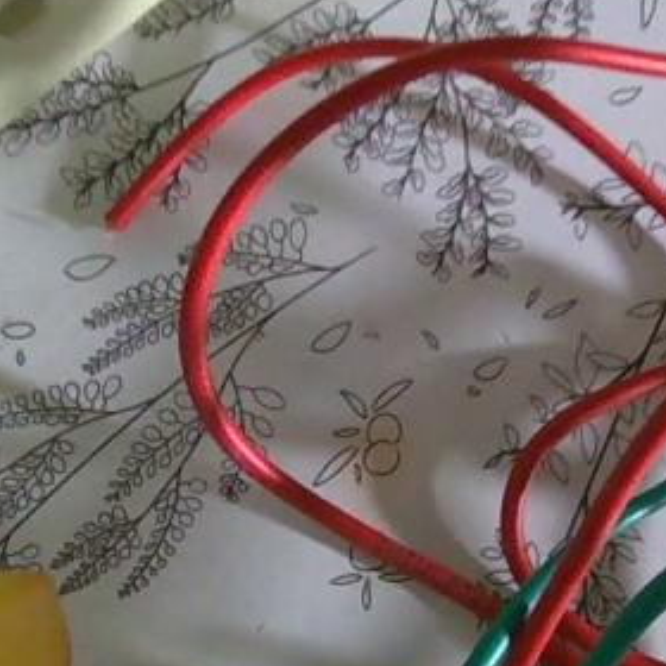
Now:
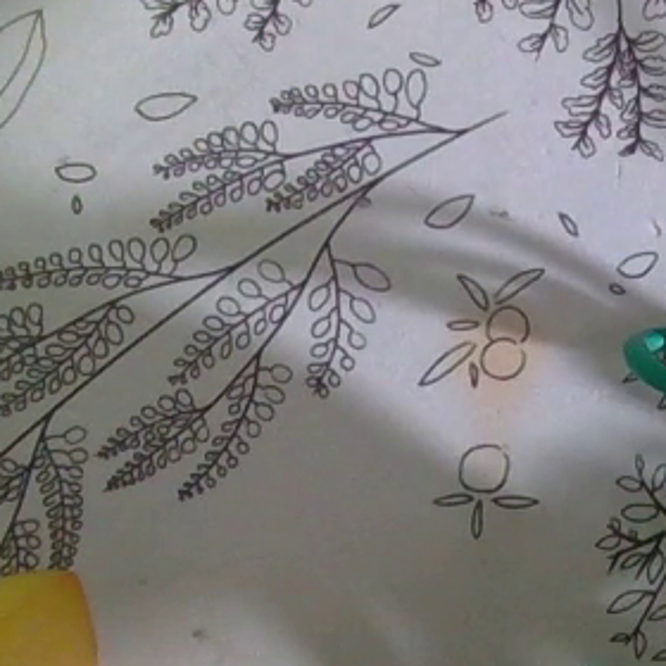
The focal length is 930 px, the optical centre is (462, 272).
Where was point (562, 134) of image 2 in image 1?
[422, 263]
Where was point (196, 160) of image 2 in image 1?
[117, 311]
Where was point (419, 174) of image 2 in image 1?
[304, 308]
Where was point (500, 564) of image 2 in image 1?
[387, 630]
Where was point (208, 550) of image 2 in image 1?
[145, 638]
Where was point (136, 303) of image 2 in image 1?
[75, 436]
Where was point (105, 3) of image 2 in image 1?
[34, 183]
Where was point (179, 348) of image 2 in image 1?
[112, 471]
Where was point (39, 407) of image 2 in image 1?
out of view
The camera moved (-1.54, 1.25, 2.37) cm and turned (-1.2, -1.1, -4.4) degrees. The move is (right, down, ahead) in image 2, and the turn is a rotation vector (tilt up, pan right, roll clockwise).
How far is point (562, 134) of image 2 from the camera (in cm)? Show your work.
In image 1: (422, 263)
Lens distortion: small
Corrected for the turn = (422, 263) rotated by (1.2, 1.1, 4.4) degrees = (441, 241)
Parallax in x = 441 − 562 = -121 px
Pixels from centre = 441 − 462 = -21 px
Depth = (focal length × move right − pixels from centre × move ahead) / parallax = (930 × (-1.54) − (-21) × 2.37) / (-121) = (-1432.2 − (-49.77)) / (-121) = -1382.43 / (-121) = 11.4 cm
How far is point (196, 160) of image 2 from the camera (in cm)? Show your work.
In image 1: (117, 311)
Lens distortion: small
Corrected for the turn = (117, 311) rotated by (1.2, 1.1, 4.4) degrees = (136, 266)
Parallax in y = 266 − 160 = 106 px
Pixels from centre = 266 − 272 = -6 px
Depth = (focal length × move down − pixels from centre × move ahead) / parallax = (930 × 1.25 − (-6) × 2.37) / 106 = (1162.5 − (-14.22)) / 106 = 1176.72 / 106 = 11.1 cm
